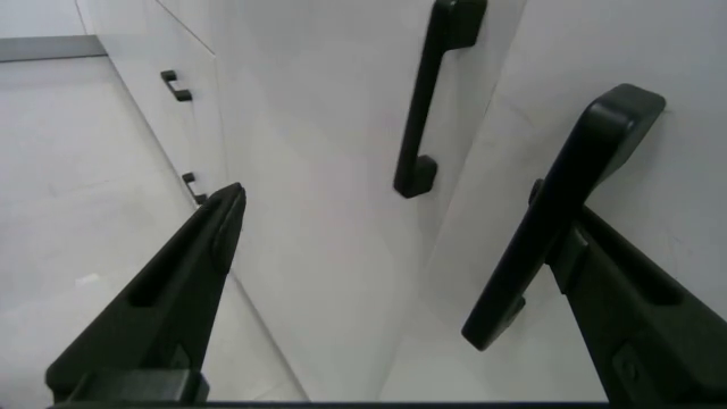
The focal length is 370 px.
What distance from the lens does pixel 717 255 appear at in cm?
10.0

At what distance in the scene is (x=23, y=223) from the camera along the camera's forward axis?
89.4cm

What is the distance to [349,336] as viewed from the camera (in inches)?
13.03

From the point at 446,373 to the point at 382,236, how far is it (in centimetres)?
9.1

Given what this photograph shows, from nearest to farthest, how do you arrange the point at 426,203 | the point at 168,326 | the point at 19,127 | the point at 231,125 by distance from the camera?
the point at 168,326, the point at 426,203, the point at 231,125, the point at 19,127

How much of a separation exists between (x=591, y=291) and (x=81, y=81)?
185.3cm

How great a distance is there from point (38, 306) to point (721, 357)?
0.984m

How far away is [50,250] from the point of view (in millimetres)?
842

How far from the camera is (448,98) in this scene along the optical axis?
16.3 centimetres

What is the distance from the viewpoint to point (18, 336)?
0.684 m

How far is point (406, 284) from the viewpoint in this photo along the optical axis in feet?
0.764

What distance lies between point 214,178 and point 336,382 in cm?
38.7

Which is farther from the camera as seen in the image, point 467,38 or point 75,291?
point 75,291

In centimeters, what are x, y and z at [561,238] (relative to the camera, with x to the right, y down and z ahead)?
(5.6, 1.0, 10.2)

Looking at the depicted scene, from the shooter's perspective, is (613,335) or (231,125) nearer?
(613,335)

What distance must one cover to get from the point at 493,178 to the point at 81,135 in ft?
4.725

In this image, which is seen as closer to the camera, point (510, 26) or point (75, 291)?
point (510, 26)

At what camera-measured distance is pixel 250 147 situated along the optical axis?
0.413 metres

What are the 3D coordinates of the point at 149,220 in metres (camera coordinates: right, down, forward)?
(-0.538, 0.044, 0.948)

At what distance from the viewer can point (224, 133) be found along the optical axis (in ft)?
1.603

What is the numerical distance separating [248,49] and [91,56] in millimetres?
1664

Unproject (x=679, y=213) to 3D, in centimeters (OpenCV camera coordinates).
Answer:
(9.1, 0.3, 10.4)

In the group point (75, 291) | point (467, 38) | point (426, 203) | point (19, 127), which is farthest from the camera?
point (19, 127)
